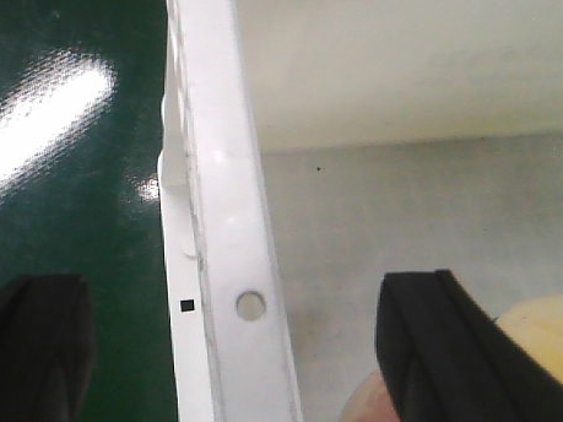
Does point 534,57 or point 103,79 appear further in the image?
point 103,79

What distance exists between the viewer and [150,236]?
0.36 m

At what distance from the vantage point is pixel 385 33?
0.28 meters

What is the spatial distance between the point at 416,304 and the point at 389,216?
29.6cm

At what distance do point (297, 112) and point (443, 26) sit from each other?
0.309ft

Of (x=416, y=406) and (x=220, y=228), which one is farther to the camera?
(x=220, y=228)

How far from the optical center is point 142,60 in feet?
1.30

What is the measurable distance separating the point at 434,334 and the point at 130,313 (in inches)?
10.65

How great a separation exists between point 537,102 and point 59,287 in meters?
0.35

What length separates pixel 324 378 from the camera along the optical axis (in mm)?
356

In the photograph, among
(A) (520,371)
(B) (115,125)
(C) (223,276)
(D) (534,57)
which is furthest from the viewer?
(B) (115,125)

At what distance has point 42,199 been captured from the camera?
352 millimetres

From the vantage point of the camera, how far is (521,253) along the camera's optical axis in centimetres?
40.5

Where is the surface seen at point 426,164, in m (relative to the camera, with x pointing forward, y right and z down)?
(0.410, 0.096, -0.031)

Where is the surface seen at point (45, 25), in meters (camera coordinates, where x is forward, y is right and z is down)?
(0.390, -0.158, -0.125)

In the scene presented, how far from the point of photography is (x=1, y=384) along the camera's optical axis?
0.08m

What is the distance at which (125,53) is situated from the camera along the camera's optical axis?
1.294ft

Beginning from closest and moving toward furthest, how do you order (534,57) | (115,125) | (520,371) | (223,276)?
1. (520,371)
2. (223,276)
3. (534,57)
4. (115,125)

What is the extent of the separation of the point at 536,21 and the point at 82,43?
27.3 centimetres

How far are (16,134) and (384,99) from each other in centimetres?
22.3

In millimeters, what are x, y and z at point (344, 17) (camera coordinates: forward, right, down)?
(257, 27, -83)

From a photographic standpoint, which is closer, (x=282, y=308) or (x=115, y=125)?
(x=282, y=308)

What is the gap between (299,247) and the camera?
37.6 centimetres
